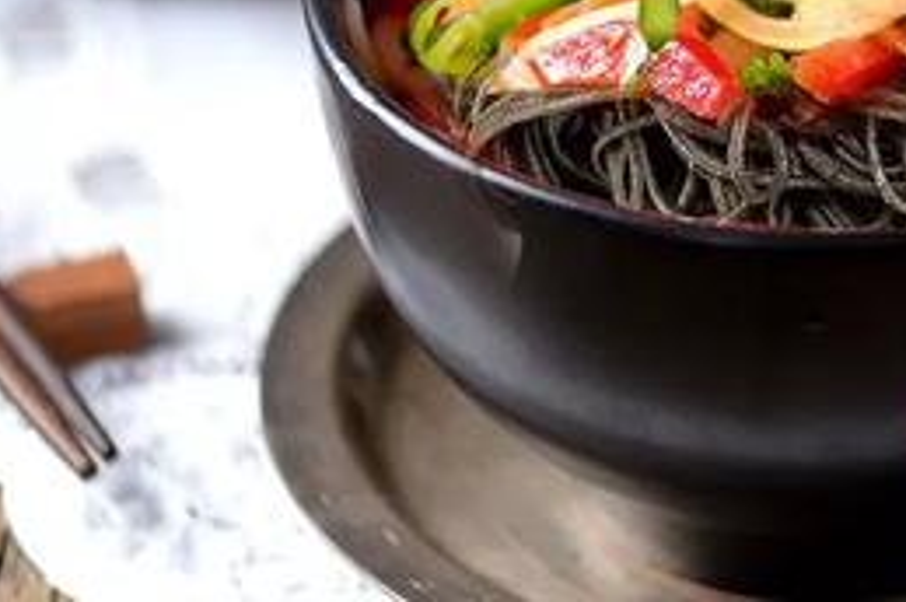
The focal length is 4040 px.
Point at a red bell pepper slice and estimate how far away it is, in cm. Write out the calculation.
Location: (848, 68)
Edges: (795, 78), (904, 57)
Size in pixels = √((904 - 795)² + (78 - 57)²) = 111 px
True size ≈ 1.5 cm
Depth = focal length · true size / size in pixels = 4040 · 1.5 / 111 = 54.6 cm
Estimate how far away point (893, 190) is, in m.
0.542
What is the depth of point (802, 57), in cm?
55.6
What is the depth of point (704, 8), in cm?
56.6
